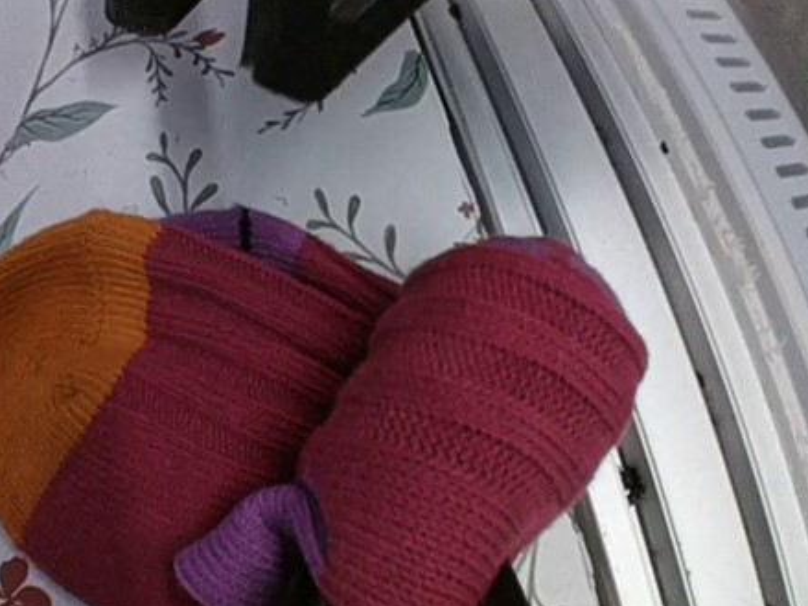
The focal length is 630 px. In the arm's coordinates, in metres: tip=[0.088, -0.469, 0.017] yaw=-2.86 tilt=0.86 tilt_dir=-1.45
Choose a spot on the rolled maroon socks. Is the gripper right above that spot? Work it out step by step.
Rolled maroon socks: pixel (372, 428)
Going straight down, the gripper lands at: (384, 558)
Gap right in the image ≈ -0.008 m
Gap up in the image ≈ 0.022 m
Image right, in the arm's axes = (cos(yaw), sin(yaw)) = (cos(-2.86), sin(-2.86)) = (-0.961, -0.278)
Image up, in the arm's axes = (-sin(yaw), cos(yaw)) = (0.278, -0.961)
Move = gap right * image right + gap up * image up = -0.008 * (-0.961, -0.278) + 0.022 * (0.278, -0.961) = (0.014, -0.019) m
Goal = tip + move = (0.088, -0.469) + (0.014, -0.019) = (0.102, -0.488) m
Length of the move = sqrt(0.014^2 + (-0.019)^2) = 0.024 m
Lined up (within 0.02 m)? 0.024 >= 0.02, so no
